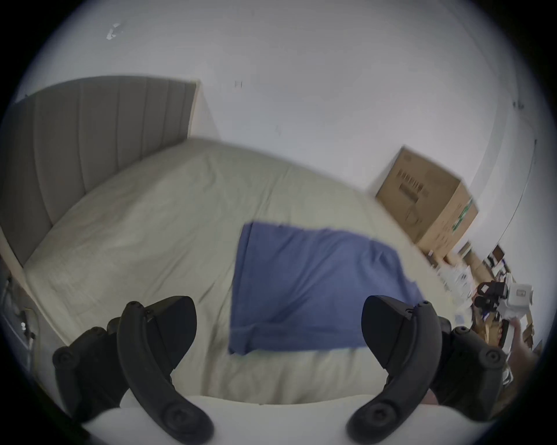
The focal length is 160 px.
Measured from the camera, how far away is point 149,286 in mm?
210

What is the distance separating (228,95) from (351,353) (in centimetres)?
127.0

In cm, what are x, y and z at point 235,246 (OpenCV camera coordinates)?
(-9.6, 5.1, 35.1)

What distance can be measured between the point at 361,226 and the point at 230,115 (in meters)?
0.989

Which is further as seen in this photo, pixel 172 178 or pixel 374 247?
pixel 374 247

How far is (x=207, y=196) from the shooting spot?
45.3cm

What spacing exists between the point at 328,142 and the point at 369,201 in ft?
1.626

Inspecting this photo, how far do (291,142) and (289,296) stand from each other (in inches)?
38.39

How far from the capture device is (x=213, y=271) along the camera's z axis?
0.938 feet

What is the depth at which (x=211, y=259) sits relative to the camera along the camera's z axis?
30.5cm

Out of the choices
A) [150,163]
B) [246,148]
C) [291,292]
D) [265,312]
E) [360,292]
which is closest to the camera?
[265,312]

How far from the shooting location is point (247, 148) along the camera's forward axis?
38.99 inches

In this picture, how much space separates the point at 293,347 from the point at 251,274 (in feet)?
0.519

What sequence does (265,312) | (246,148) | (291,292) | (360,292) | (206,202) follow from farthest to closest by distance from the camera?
(246,148) > (206,202) > (360,292) > (291,292) > (265,312)

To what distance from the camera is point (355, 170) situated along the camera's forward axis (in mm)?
1110

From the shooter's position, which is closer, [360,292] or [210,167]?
[360,292]

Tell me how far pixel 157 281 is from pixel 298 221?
1.347 feet

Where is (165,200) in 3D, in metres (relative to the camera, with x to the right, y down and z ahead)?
(-0.307, -0.062, 0.379)

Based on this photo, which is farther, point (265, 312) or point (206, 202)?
point (206, 202)

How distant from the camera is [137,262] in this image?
9.00 inches

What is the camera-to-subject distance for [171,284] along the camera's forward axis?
232 mm

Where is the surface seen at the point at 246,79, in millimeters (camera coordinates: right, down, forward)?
(-197, -870, 738)

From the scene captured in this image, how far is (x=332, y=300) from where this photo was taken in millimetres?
320
